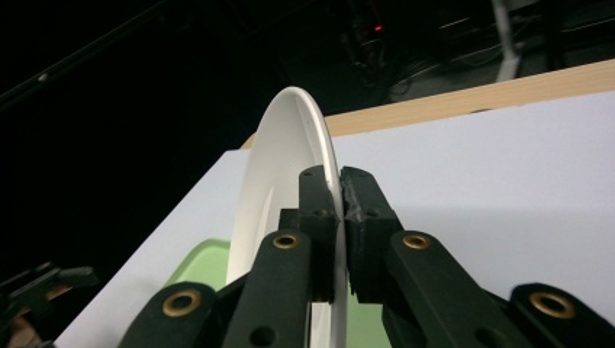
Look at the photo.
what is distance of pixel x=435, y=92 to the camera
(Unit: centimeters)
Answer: 172.7 centimeters.
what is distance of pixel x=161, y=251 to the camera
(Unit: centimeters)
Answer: 55.8 centimeters.
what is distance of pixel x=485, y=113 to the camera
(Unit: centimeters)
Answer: 37.1 centimeters.
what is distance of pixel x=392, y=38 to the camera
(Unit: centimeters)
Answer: 203.8 centimeters.
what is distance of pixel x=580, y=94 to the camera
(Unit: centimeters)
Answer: 34.2 centimeters.
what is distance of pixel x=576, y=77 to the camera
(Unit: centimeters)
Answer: 36.3 centimeters.
